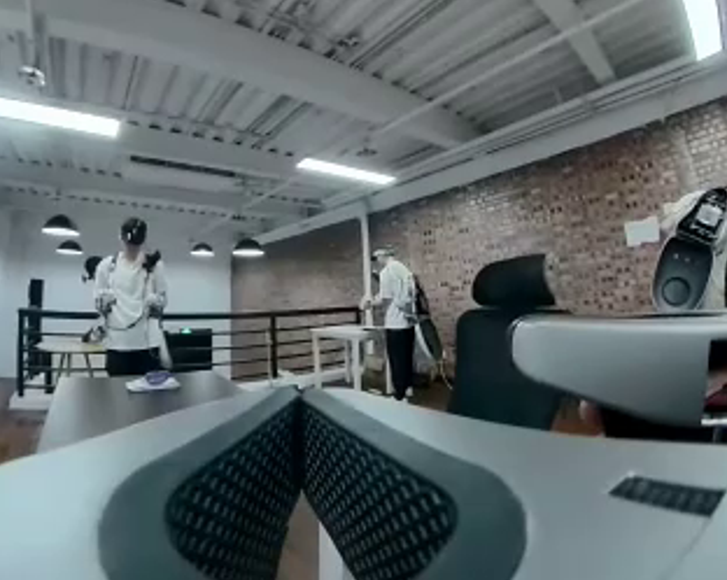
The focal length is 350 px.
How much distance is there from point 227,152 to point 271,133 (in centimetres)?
59.6

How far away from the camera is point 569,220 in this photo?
3389 millimetres

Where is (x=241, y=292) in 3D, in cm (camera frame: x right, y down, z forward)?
(-270.3, 11.8, 761.5)

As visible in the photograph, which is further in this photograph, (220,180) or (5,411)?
(220,180)

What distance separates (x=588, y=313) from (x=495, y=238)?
1.278 meters

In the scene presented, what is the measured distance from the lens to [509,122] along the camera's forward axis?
3.795 m

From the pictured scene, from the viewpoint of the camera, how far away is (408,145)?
4219 millimetres

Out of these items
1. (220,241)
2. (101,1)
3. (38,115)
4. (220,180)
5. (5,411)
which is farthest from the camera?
(220,241)

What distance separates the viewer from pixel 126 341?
206.8 centimetres

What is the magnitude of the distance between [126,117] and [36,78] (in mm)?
1636

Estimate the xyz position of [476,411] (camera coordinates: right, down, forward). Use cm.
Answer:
(40.0, 43.3, 126.6)

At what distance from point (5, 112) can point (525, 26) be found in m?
3.942

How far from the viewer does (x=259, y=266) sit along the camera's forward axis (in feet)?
23.944

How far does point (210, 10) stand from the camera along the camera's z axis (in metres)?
1.666

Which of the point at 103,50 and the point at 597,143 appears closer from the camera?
the point at 103,50

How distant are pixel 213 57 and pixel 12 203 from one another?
5537 millimetres

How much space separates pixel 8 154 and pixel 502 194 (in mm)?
6535

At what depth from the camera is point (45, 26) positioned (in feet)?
3.573

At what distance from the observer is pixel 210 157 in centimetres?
358.9

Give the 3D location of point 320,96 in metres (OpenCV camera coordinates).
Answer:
(-0.298, -1.474, 2.407)

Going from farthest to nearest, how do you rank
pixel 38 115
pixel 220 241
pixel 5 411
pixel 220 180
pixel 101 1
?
pixel 220 241 > pixel 220 180 > pixel 5 411 > pixel 38 115 > pixel 101 1

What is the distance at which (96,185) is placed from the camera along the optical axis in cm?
412.7
